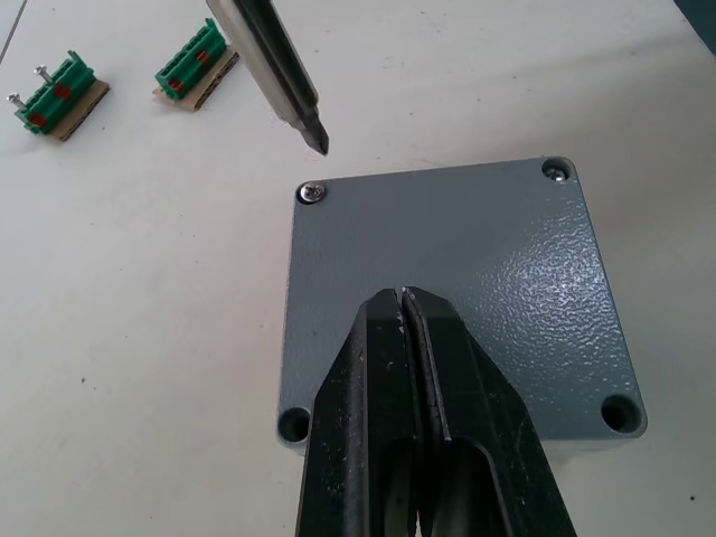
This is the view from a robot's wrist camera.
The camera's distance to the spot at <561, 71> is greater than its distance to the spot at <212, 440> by 0.056 metres.
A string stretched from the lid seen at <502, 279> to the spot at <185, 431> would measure 0.129 metres.
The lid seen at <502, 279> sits 0.103 metres from the camera.
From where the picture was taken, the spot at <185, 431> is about 0.162 metres away.
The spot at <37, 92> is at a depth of 0.230 metres.
